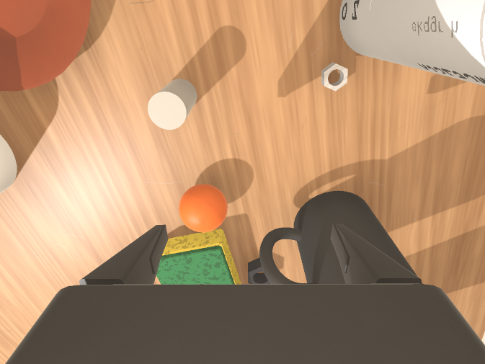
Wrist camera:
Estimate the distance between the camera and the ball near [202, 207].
Approximately 21.5 centimetres.
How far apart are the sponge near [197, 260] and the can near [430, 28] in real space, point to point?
They're about 22.2 centimetres apart.
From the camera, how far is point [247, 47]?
19.4 centimetres, roughly.
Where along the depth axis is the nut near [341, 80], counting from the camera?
Somewhere near 19.9 centimetres.
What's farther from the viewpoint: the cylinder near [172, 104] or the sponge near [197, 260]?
The sponge, by depth.
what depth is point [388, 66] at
20.0 centimetres from the camera.
